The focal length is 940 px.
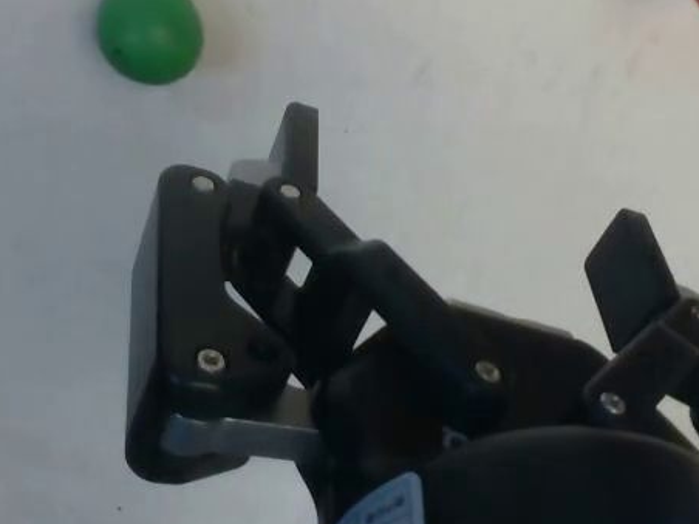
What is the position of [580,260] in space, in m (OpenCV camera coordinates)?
(0.127, -0.001, 0.519)

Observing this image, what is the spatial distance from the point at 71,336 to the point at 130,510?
172 millimetres

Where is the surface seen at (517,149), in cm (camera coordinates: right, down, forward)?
(8.3, -5.6, 47.2)

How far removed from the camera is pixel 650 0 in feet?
1.395

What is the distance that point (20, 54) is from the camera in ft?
1.416

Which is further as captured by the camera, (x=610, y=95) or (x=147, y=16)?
(x=610, y=95)

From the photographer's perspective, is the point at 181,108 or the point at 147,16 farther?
the point at 181,108

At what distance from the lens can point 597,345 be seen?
0.564 metres

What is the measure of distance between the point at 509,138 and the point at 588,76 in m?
0.046

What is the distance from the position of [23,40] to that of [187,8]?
0.282 feet

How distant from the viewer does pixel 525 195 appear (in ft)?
1.608

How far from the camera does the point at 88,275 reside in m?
0.516

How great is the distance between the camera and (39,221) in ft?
1.611

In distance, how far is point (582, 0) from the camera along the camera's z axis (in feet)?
1.389

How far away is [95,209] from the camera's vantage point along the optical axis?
487 mm

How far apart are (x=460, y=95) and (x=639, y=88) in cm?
8.5

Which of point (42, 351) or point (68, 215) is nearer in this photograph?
point (68, 215)
